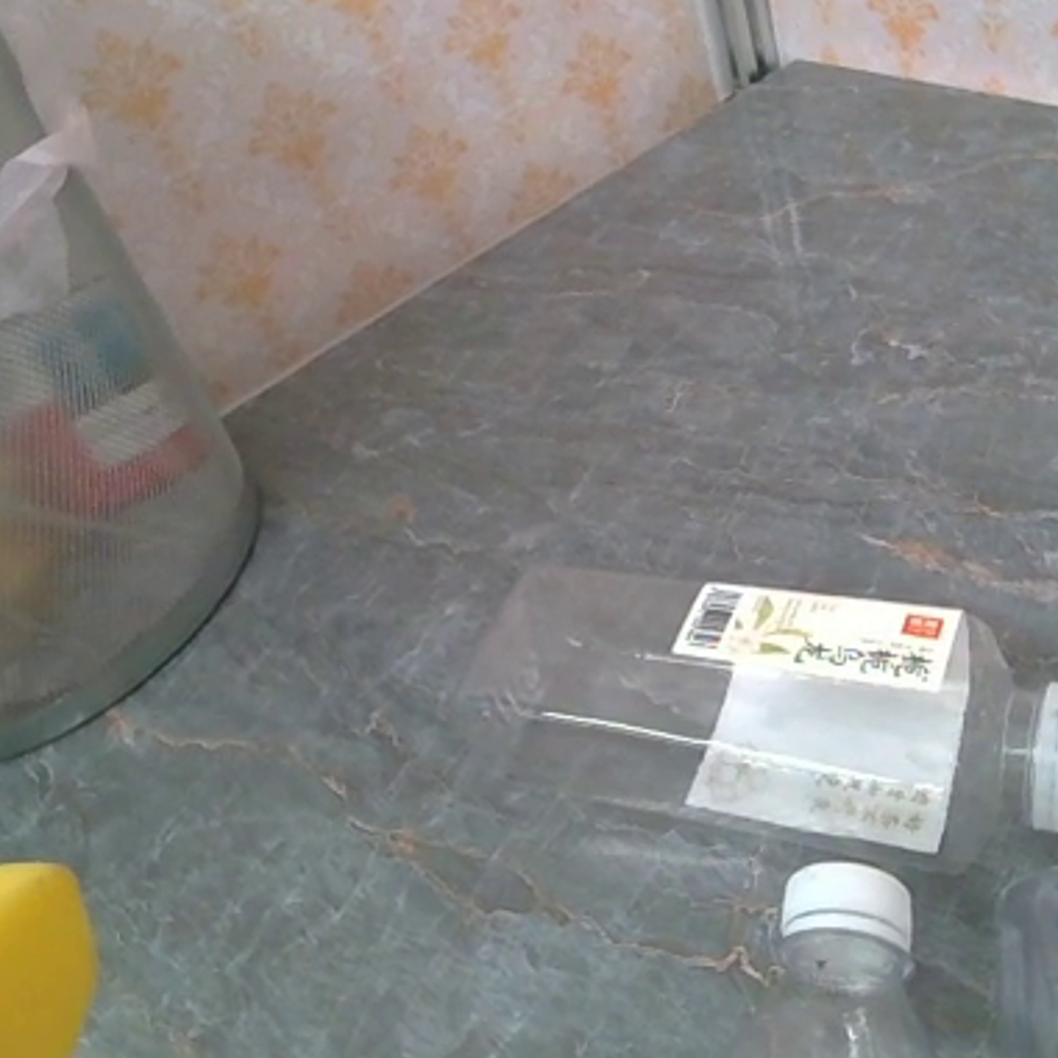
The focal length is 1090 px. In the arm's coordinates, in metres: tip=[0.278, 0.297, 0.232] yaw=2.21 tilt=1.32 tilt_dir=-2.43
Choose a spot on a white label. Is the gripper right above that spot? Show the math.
White label: at (797, 711)
Spot straight below the gripper: below the image
Offset right in the image ≈ 0.003 m
Offset up in the image ≈ 0.153 m
Image right, in the arm's axes = (cos(yaw), sin(yaw)) = (cos(2.21), sin(2.21)) = (-0.597, 0.803)
Image up, in the arm's axes = (-sin(yaw), cos(yaw)) = (-0.803, -0.597)
Move = offset right × image right + offset up × image up = 0.003 × (-0.597, 0.803) + 0.153 × (-0.803, -0.597) = (-0.125, -0.089) m
New position = tip + move = (0.278, 0.297) + (-0.125, -0.089) = (0.153, 0.208) m
Distance to move = √((-0.125)² + (-0.089)²) = 0.153 m
Lined up (within 0.02 m)? 0.153 ≥ 0.02, so no
